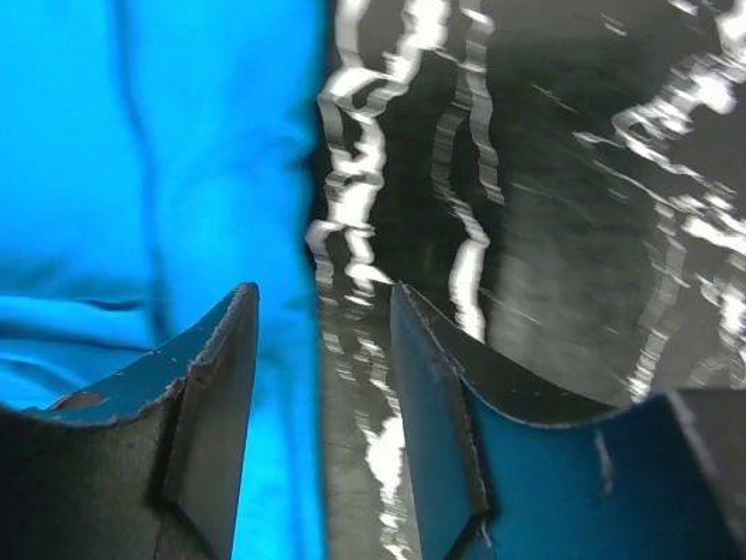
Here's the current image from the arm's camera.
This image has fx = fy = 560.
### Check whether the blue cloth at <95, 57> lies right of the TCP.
no

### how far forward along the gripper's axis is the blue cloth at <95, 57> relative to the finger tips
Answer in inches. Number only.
4.1

